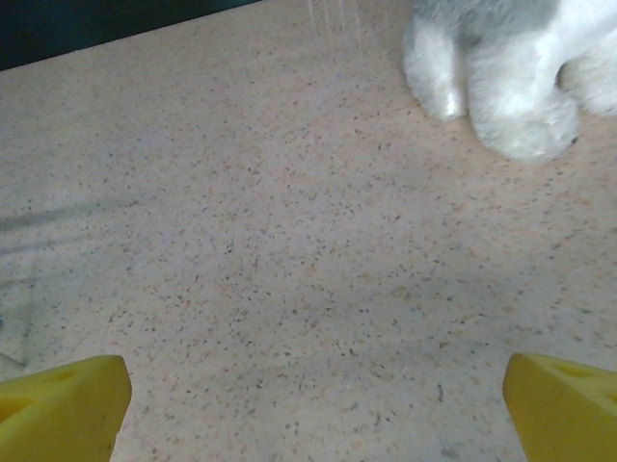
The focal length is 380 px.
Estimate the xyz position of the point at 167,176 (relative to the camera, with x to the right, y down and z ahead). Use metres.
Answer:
(-0.117, -0.048, 0.308)

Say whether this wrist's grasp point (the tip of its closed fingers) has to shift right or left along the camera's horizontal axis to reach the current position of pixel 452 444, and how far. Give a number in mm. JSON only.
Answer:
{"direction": "right", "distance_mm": 63}

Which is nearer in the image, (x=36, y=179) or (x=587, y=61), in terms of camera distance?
(x=587, y=61)

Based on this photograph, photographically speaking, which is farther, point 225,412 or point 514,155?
point 514,155

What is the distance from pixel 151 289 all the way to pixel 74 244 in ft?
0.289

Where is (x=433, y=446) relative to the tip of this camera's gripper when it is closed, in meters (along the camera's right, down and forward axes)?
(0.055, 0.062, 0.077)

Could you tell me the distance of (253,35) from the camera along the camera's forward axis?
0.405 m

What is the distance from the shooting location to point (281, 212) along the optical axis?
10.35 inches

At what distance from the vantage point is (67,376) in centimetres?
7.9

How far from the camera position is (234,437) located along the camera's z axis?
0.621 feet

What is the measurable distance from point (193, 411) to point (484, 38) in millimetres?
260

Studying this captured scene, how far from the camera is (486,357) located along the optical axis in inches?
7.32

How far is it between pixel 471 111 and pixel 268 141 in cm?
15.2

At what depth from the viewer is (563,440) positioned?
0.073 meters

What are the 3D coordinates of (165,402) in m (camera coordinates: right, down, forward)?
(-0.080, 0.093, 0.206)

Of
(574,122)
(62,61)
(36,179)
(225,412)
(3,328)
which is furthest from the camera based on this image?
(62,61)

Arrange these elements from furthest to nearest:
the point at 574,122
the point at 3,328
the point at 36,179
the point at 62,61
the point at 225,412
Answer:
the point at 62,61 > the point at 36,179 > the point at 3,328 > the point at 574,122 > the point at 225,412

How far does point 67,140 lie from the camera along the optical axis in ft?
1.203

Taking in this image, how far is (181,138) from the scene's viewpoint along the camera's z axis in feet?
1.089

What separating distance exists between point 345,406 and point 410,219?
0.385 feet

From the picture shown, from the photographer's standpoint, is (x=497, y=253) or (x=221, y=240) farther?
(x=221, y=240)

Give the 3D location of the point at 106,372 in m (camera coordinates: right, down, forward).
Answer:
(-0.046, 0.032, 0.085)

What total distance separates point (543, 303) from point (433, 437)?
0.089 meters

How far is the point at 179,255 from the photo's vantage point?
10.24 inches

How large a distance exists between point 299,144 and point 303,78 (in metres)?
0.086

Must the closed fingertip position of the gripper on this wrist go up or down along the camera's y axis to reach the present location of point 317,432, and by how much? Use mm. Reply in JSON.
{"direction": "down", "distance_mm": 62}

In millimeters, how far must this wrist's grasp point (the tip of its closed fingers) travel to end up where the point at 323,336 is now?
118
